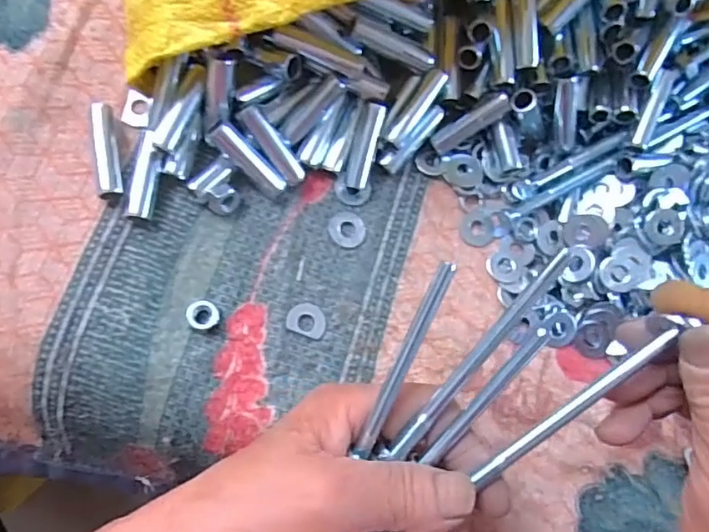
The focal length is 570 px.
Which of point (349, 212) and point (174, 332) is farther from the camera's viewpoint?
point (349, 212)

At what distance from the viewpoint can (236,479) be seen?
19.0cm

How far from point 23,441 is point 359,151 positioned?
218mm

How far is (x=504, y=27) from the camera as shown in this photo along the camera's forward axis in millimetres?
278

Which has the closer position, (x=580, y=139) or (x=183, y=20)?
(x=183, y=20)

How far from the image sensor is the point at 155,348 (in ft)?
0.813

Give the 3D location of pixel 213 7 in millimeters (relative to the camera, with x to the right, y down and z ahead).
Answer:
(-56, -101, 223)

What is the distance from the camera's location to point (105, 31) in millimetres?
272

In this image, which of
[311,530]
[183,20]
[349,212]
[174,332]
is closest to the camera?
[311,530]

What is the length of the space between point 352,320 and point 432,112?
0.113 meters

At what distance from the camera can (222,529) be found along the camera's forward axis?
0.592 ft

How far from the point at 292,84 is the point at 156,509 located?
0.639 ft

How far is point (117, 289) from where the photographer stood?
0.250 meters

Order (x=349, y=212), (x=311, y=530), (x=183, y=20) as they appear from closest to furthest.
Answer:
(x=311, y=530) → (x=183, y=20) → (x=349, y=212)

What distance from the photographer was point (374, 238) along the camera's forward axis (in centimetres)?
28.5

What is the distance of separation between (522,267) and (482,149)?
0.066m

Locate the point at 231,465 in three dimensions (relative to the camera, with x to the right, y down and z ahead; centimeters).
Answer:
(-4.3, 7.0, 19.9)

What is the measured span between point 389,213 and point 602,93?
0.128 m

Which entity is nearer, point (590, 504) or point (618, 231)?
point (590, 504)

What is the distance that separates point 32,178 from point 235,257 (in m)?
0.094

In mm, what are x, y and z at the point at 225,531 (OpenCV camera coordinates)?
(-41, 84, 179)

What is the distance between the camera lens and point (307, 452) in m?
0.194

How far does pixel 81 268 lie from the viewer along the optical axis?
0.813 ft
